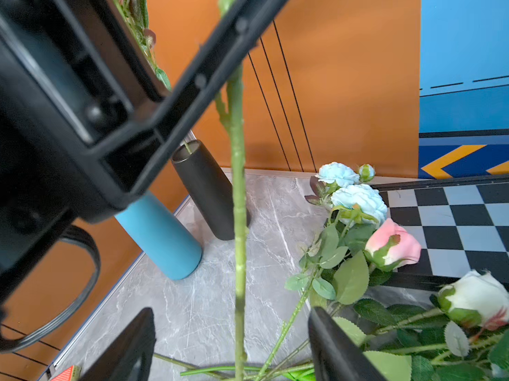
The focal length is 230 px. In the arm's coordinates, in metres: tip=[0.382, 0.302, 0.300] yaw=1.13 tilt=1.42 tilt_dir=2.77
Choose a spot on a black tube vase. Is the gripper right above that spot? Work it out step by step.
Black tube vase: at (212, 189)
Going straight down, the gripper lands at: (232, 319)
Offset right in the image ≈ -0.110 m
Offset up in the image ≈ 0.314 m
Image right, in the arm's axes = (cos(yaw), sin(yaw)) = (cos(1.13), sin(1.13)) = (0.427, 0.904)
Image up, in the arm's axes = (-sin(yaw), cos(yaw)) = (-0.904, 0.427)
Move = offset right * image right + offset up * image up = -0.110 * (0.427, 0.904) + 0.314 * (-0.904, 0.427) = (-0.331, 0.035) m
New position = tip + move = (0.382, 0.302) + (-0.331, 0.035) = (0.051, 0.337) m
Distance to move = sqrt((-0.331)^2 + 0.035^2) = 0.333 m
Lined up (within 0.02 m)? 0.333 >= 0.02, so no
